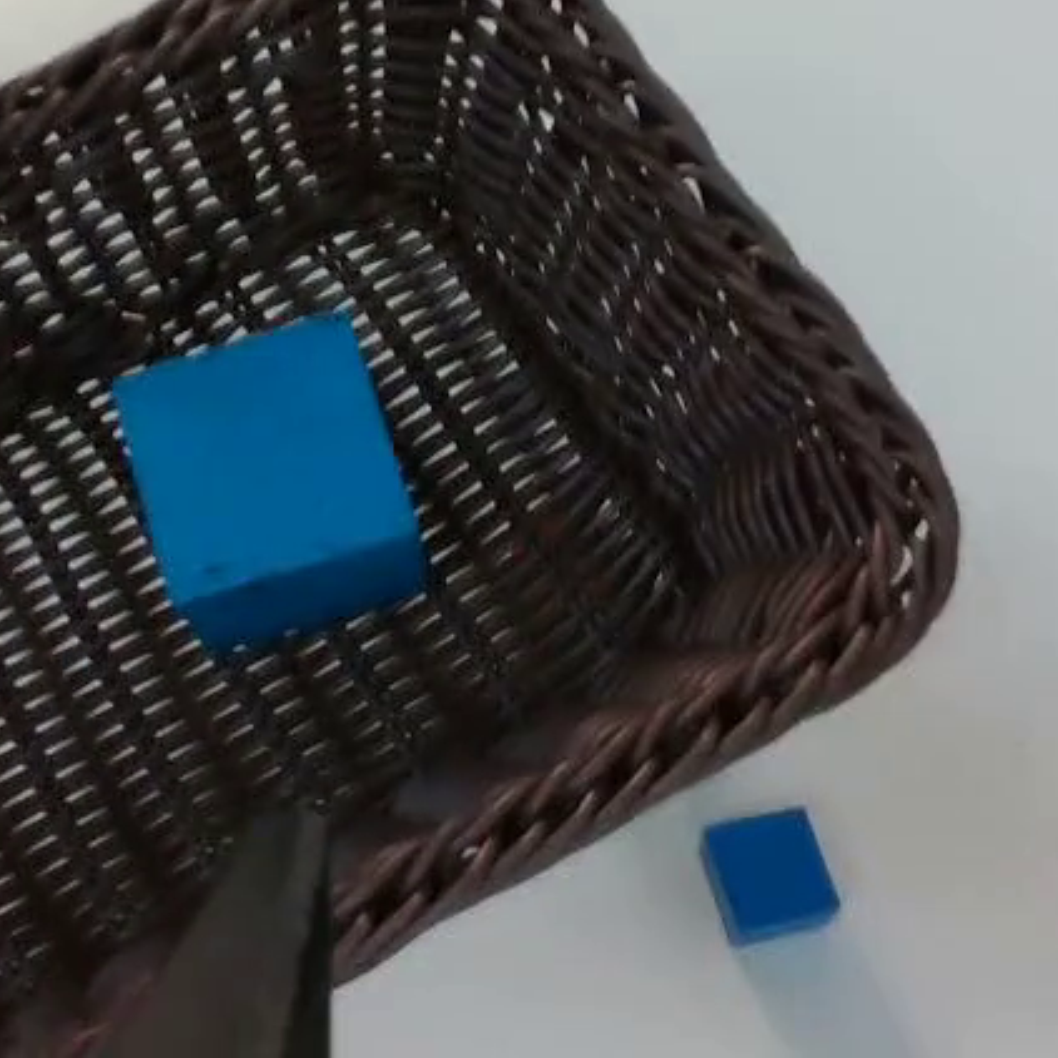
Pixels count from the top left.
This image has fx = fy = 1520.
How far should the jaws open to grab the small blue block at <773, 888>?
a. 0.8 inches
b. 1.2 inches
b.
